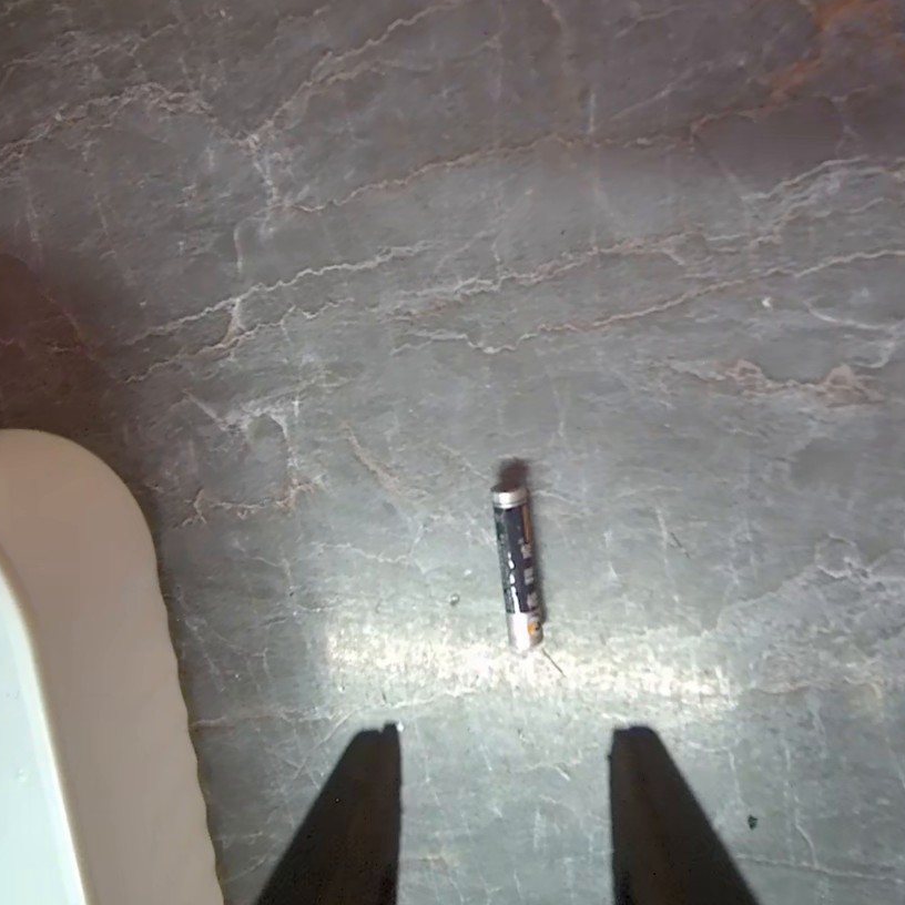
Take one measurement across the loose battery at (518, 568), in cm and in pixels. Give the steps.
Actual span ≈ 4.4 cm
Endpoints: (509, 488), (529, 651)
Apparent span = sqrt((529 - 509)^2 + (651 - 488)^2) = 164 px
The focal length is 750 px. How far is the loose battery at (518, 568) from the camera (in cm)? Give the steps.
Distance = focal length * actual span / apparent span = 750 * 4.4 / 164 = 20.1 cm
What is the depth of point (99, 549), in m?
0.202
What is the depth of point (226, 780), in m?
0.242
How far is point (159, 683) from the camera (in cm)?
22.0
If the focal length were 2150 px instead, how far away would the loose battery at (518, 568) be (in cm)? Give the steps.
Distance = focal length * actual span / apparent span = 2150 * 4.4 / 164 = 57.7 cm
